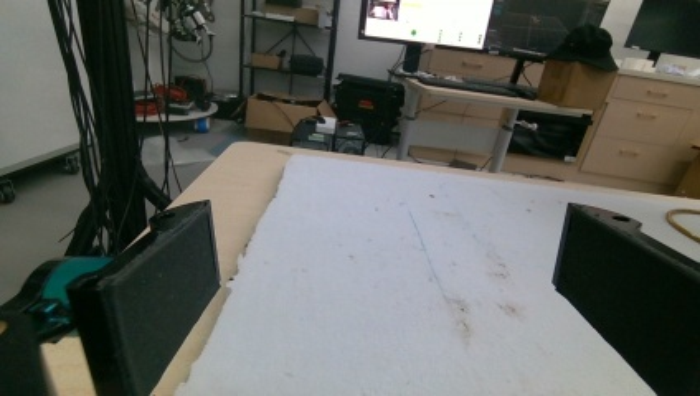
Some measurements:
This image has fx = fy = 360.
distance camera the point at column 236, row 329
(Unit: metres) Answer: 0.19
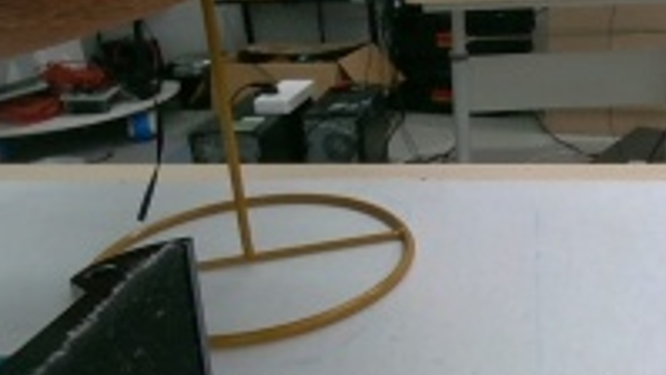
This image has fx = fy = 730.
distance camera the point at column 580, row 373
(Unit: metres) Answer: 0.26
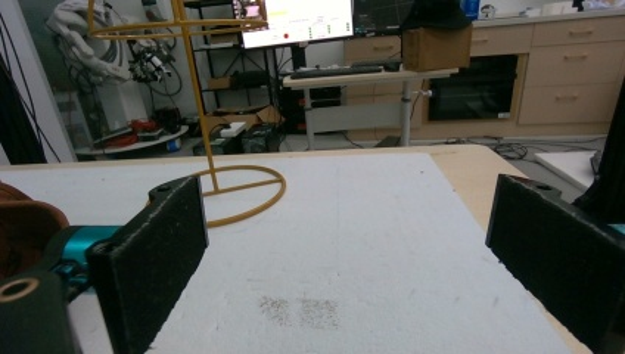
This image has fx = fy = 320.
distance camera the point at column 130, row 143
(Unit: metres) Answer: 2.81
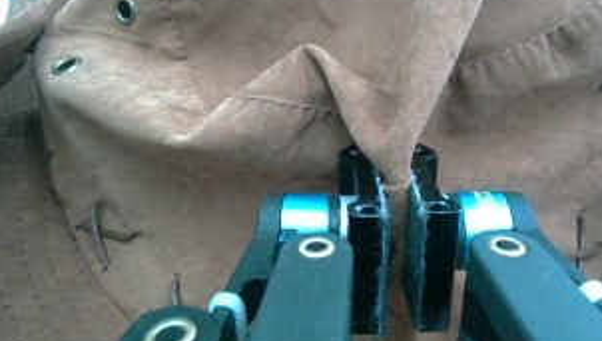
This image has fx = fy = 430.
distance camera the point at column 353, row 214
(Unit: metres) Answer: 0.08
